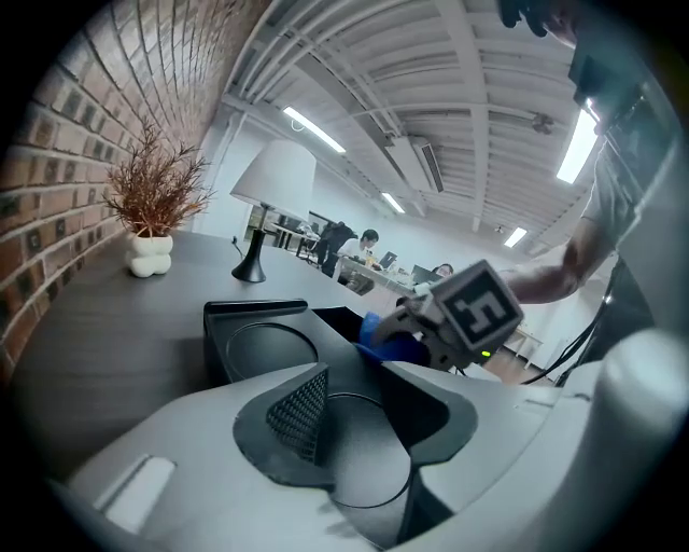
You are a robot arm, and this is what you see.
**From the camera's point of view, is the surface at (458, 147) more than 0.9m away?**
yes

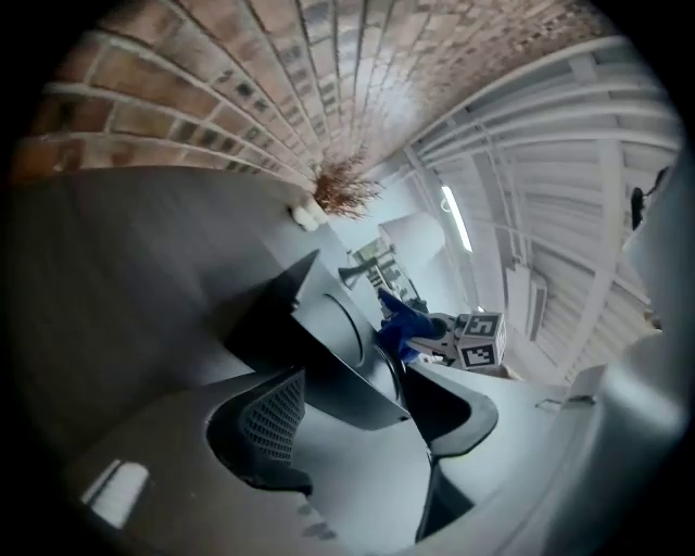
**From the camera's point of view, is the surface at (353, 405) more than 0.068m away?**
yes

